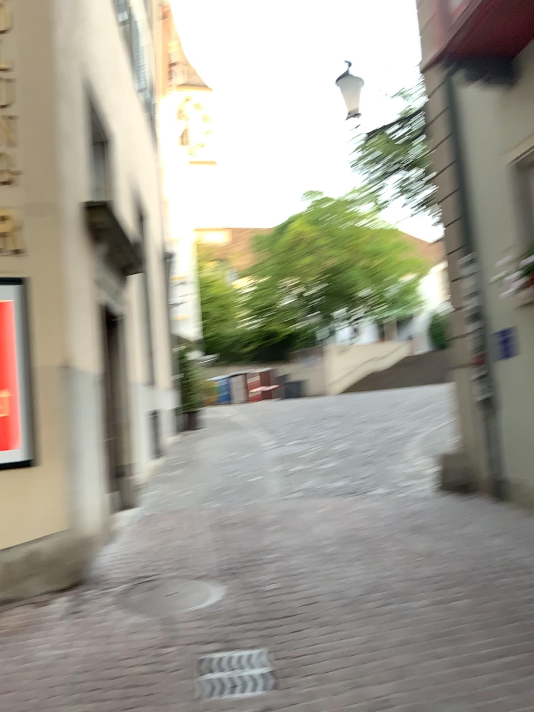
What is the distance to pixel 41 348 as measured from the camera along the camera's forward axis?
4.71m

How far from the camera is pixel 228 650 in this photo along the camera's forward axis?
3.41 metres

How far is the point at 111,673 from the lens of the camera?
3.19 m

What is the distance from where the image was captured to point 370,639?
3377mm

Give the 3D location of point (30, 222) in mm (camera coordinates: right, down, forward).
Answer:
(-1903, -1053, 4785)

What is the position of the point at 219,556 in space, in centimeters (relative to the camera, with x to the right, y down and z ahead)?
(-40, 168, 495)

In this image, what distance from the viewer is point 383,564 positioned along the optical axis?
4.48 m

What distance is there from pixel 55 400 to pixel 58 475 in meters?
0.60

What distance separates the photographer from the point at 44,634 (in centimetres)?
370

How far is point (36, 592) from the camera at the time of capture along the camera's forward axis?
432cm

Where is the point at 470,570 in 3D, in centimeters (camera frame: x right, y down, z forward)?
(143, 153, 422)

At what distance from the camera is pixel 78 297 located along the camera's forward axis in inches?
190

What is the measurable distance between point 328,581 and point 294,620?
23.9 inches

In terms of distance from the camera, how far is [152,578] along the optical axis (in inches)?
179
